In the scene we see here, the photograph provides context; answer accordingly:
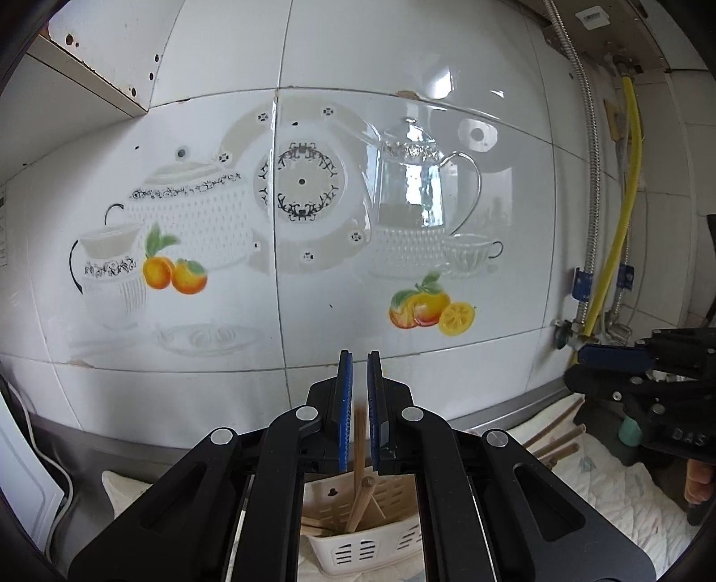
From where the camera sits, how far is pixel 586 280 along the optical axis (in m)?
0.283

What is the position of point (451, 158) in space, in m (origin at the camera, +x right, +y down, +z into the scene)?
(0.087, -0.126, 0.234)

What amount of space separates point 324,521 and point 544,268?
388 millimetres

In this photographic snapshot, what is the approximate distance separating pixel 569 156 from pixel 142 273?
52.5cm

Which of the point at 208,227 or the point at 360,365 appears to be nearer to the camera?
the point at 208,227

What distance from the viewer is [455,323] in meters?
0.279

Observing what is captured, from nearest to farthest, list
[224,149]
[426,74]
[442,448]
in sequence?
[442,448] → [224,149] → [426,74]

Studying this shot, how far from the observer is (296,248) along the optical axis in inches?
8.66

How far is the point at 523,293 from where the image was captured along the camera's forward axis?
29.6 centimetres

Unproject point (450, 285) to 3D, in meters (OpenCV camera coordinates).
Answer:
(0.089, -0.004, 0.266)

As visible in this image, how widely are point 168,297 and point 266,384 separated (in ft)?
0.405

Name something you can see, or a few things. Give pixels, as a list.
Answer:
- blurred chopstick [359,437]
- white slotted utensil holder [358,544]
- white appliance [23,484]

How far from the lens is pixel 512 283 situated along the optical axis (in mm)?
287

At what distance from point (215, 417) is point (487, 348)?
31.6cm

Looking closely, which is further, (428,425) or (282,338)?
(282,338)

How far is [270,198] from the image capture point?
20.5 centimetres

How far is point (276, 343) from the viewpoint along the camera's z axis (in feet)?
0.771

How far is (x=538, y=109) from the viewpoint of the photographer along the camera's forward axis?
24.4 cm
